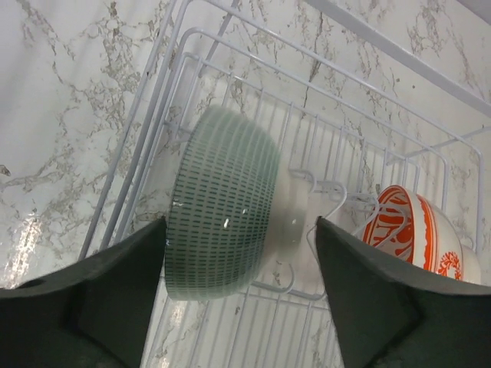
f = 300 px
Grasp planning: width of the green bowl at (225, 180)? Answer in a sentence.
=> I'd estimate 0.045 meters.
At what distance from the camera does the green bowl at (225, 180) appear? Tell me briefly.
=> 0.133 meters from the camera.
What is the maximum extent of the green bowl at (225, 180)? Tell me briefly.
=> Maybe 0.098 meters.
